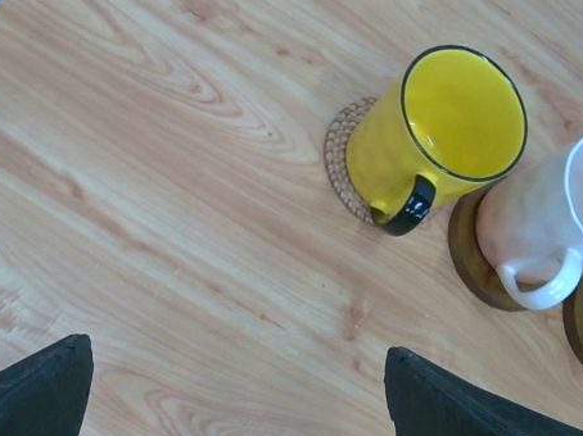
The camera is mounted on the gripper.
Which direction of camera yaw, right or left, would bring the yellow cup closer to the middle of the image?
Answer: right
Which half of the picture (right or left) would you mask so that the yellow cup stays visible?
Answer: left
